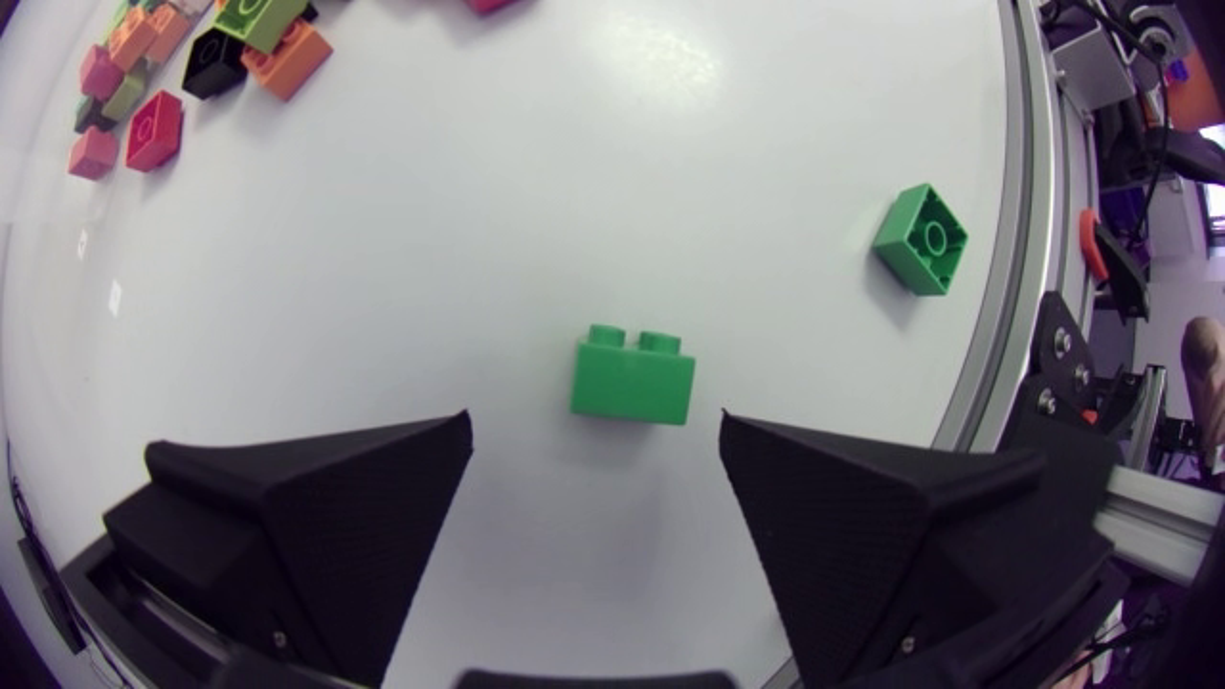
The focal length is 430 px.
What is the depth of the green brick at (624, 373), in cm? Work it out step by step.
Actual size ≈ 3.1 cm
Opposite edges: (575, 367), (691, 383)
Size in pixels = √((691 − 575)² + (383 − 367)²) = 117 px
Depth = focal length × actual size ÷ size in pixels = 430 × 3.1 ÷ 117 = 11.4 cm
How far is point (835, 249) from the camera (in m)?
0.147
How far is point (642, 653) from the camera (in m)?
0.146
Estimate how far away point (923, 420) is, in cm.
15.0
